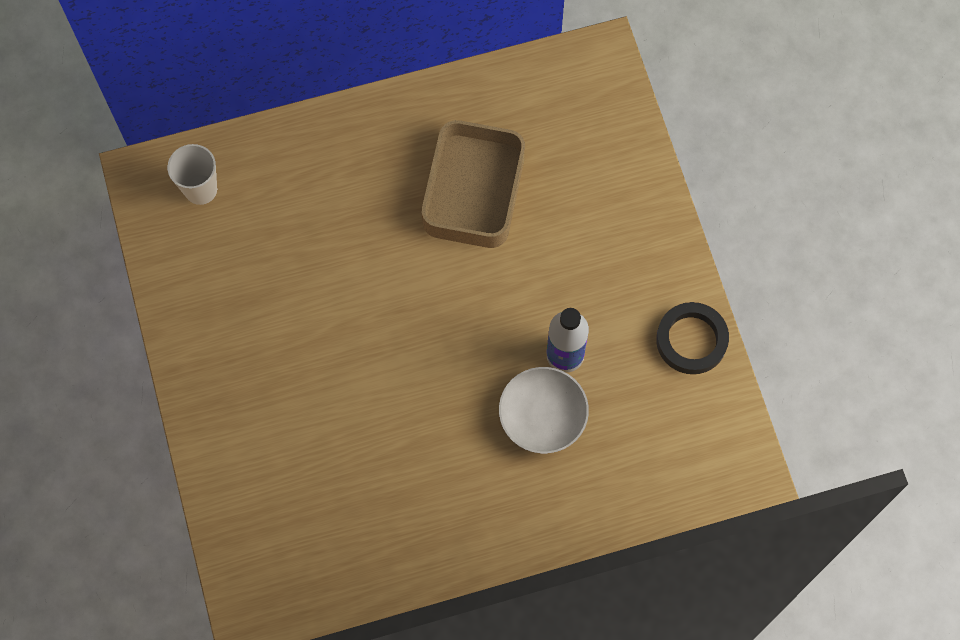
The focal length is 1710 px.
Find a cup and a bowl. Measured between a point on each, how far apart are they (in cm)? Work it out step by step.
Cup: at (194, 173), depth ≈ 273.2 cm
Bowl: at (543, 410), depth ≈ 261.1 cm
Offset across the image ≈ 66.7 cm
Depth offset = 273.2 - 261.1 = 12.1 cm
Total distance = sqrt(offset across the image^2 + depth offset^2) = sqrt(66.7^2 + 12.1^2) = 67.8 cm
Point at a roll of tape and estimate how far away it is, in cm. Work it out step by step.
Location: (710, 320)
Opposite edges: (659, 324), (724, 352)
Size in pixels = sqrt((724 - 659)^2 + (352 - 324)^2) = 71 px
Actual size ≈ 10.8 cm
Distance = focal length * actual size / size in pixels = 1710 * 10.8 / 71 = 260.1 cm
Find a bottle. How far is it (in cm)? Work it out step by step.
Location: (567, 340)
Opposite edges: (548, 336), (586, 343)
Size in pixels = sqrt((586 - 548)^2 + (343 - 336)^2) = 39 px
Actual size ≈ 5.6 cm
Distance = focal length * actual size / size in pixels = 1710 * 5.6 / 39 = 245.5 cm
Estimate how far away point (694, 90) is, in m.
3.653
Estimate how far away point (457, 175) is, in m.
2.740
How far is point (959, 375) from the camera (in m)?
3.444
